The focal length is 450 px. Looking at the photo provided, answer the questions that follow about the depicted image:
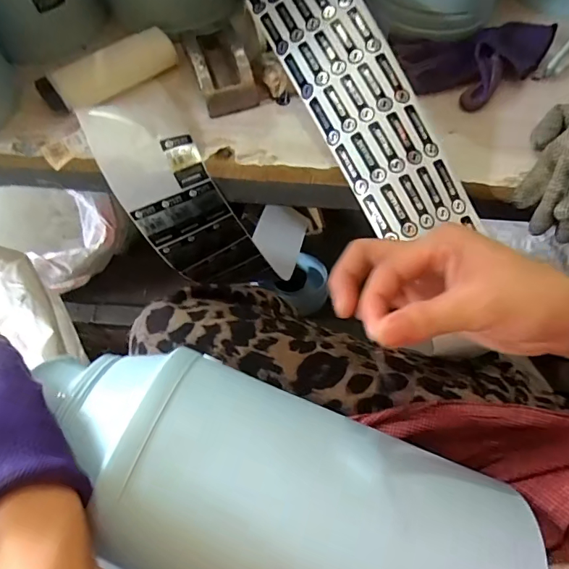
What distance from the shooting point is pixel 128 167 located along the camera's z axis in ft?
1.51

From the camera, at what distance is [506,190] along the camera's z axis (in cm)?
43.9

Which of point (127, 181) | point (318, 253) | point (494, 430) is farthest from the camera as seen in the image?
point (318, 253)

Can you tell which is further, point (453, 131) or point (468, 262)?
point (453, 131)

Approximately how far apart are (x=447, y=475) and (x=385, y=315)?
0.14 m

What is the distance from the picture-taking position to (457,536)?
276mm

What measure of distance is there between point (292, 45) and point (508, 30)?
252mm

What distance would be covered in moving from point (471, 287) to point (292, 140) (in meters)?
0.28

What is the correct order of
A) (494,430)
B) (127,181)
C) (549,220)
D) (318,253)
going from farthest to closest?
(318,253) → (127,181) → (549,220) → (494,430)

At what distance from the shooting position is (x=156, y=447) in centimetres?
26.7

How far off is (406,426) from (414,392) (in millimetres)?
40

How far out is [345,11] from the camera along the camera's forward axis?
0.45 meters

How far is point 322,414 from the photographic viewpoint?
33.1cm

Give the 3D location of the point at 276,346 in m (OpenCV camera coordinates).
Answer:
(-0.007, 0.055, 0.403)

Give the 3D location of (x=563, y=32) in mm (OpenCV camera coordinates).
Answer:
(327, -295, 530)

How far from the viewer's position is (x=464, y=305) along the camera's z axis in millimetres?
244

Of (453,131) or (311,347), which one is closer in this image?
(311,347)

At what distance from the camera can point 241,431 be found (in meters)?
0.29

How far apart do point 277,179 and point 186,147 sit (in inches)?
3.89

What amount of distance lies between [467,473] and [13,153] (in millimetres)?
519

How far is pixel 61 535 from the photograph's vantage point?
22.6cm

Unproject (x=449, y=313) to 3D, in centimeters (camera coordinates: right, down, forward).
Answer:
(8.8, 1.5, 24.2)

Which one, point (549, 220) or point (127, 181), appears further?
point (127, 181)
